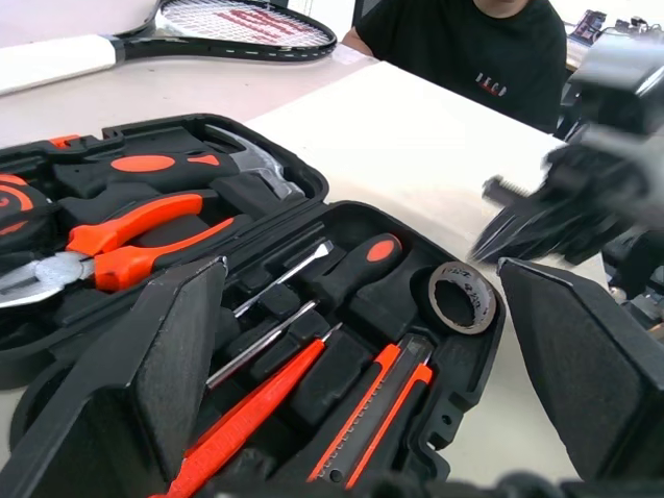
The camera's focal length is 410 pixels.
In the actual world, the small orange screwdriver at (244, 422) is how far from the spot at pixel (359, 215), in inches? Just the number.
6.9
Is it the case that the tape roll at (463, 297) lies farther from the camera than the spot at pixel (545, 75)? True or false?
false
I'd like the distance from the camera to the small orange screwdriver at (244, 422). Answer in inches. Just the number.
6.6
What is the Euclidean distance between the spot at pixel (545, 75) and the tape roll at (463, 297), in inches? Just the number.
30.2
